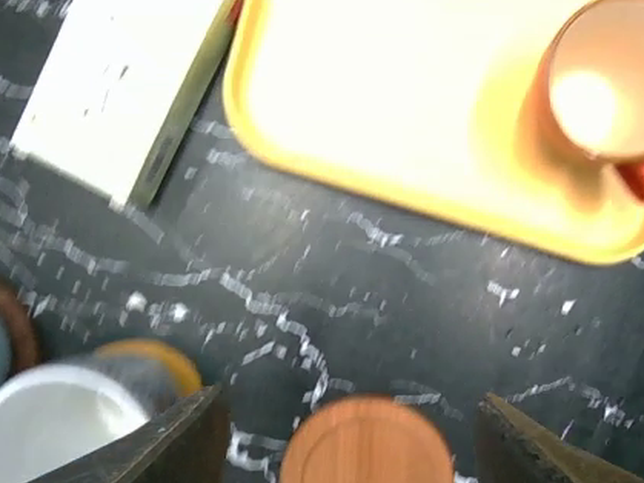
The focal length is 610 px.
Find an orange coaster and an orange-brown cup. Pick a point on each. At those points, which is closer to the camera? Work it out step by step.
Orange coaster: at (368, 469), depth ≈ 31.0 cm
Orange-brown cup: at (620, 77), depth ≈ 23.6 cm
Comparison: 23.6 < 31.0
Closer to the camera: orange-brown cup
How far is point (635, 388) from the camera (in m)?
0.312
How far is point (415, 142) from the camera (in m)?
0.289
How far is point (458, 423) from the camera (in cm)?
31.4
